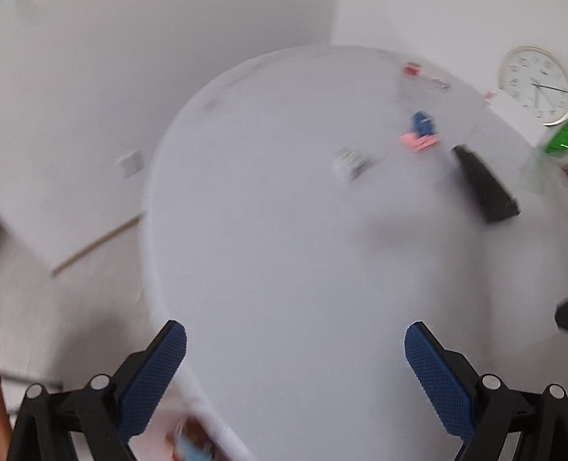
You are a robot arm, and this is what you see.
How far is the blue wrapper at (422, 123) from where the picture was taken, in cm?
Depth: 39.2 cm.
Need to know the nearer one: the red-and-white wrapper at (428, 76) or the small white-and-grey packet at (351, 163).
The small white-and-grey packet sits closer.
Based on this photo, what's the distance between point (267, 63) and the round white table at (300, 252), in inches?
~20.6 in
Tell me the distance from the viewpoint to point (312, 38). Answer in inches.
Roughly 39.9 in from the viewpoint.
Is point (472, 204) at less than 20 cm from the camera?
No.
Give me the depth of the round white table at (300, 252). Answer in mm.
Depth: 263 mm.
